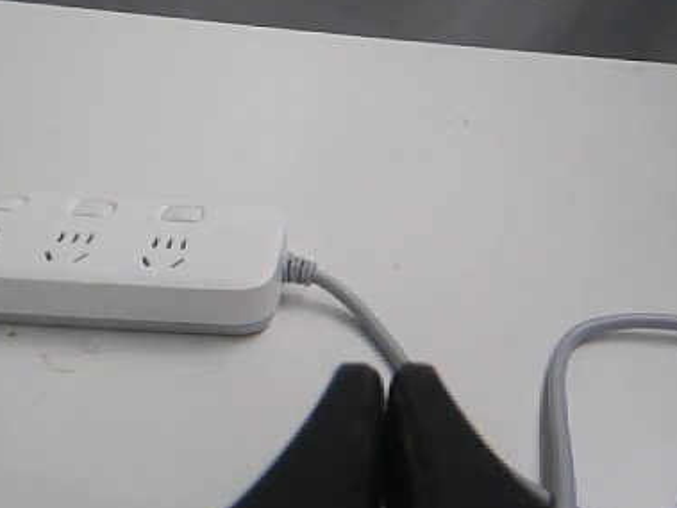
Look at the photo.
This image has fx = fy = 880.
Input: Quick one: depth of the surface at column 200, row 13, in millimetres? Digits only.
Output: 1250
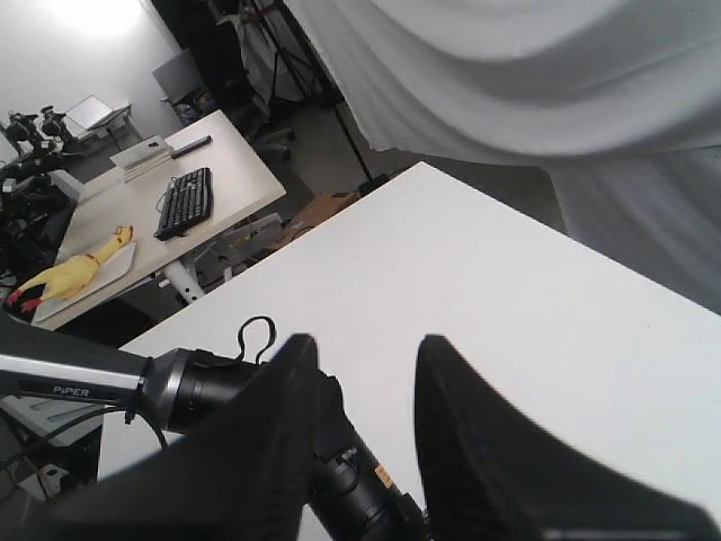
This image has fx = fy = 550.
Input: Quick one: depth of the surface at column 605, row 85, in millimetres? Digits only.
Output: 1154
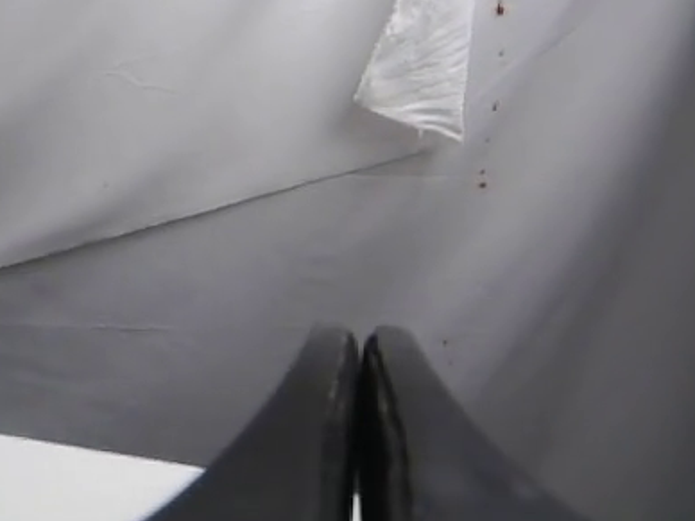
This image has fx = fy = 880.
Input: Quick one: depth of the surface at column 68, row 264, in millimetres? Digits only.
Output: 1301
